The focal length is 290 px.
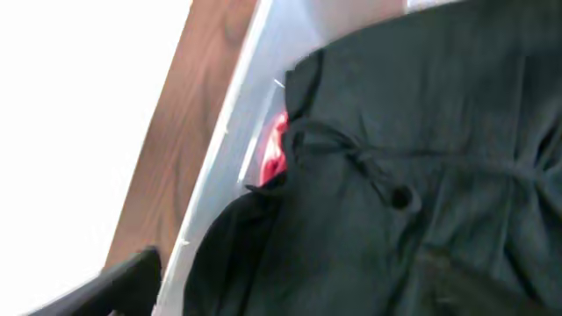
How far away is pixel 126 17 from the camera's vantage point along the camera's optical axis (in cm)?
34.0

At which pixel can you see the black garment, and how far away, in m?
[421, 175], 0.201 m

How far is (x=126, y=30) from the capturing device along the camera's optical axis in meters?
0.34

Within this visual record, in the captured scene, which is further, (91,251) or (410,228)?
(91,251)

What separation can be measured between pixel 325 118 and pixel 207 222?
0.12 metres

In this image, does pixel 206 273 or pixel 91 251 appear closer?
pixel 206 273

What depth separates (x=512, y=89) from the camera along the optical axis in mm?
187

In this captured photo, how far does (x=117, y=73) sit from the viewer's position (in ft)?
1.13

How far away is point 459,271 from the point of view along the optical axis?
7.2 cm

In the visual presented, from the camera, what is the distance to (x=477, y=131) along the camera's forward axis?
193mm

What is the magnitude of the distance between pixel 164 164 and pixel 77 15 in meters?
0.19

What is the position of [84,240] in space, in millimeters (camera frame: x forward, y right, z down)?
(352, -247, 103)

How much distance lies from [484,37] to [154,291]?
0.777ft

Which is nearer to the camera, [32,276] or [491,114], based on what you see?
[491,114]

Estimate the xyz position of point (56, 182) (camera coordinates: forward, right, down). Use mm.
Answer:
(307, -246, 26)

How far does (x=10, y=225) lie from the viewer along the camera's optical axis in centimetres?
27.7

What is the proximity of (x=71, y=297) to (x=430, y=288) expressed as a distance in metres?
0.09

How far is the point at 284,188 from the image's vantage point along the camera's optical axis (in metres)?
0.22
